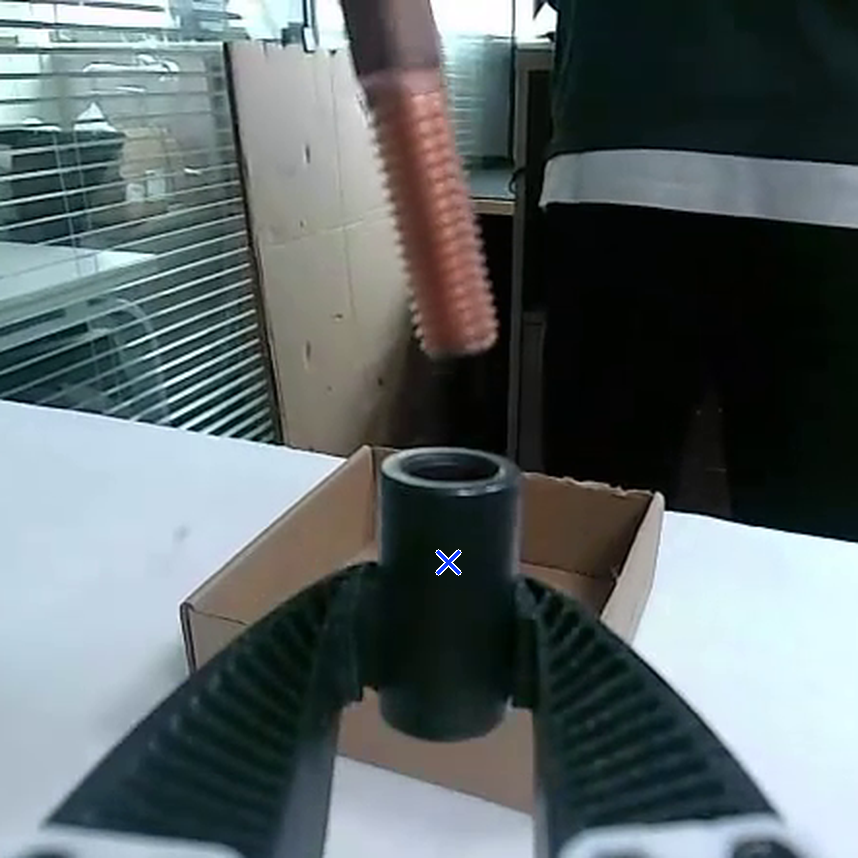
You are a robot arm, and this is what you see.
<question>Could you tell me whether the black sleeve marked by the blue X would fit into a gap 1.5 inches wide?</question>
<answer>yep</answer>
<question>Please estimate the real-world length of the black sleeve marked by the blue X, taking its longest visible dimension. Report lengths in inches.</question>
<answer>Roughly 1.8 inches at its longest.</answer>
